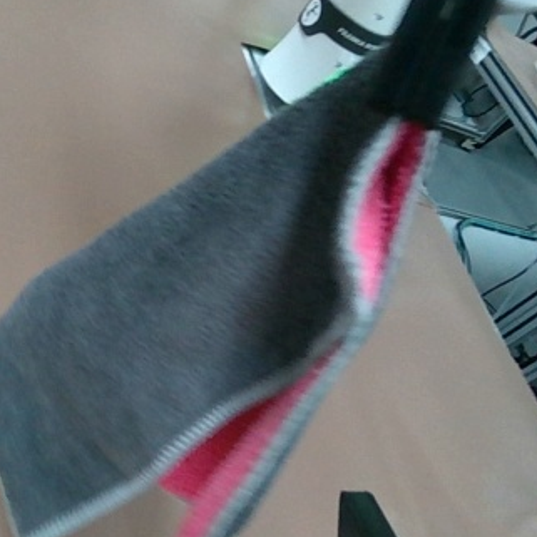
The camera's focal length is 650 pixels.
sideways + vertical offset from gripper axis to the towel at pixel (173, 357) Right: 0.5 centimetres, up: 3.0 centimetres.
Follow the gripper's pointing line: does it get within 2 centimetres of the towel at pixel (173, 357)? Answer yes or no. No.
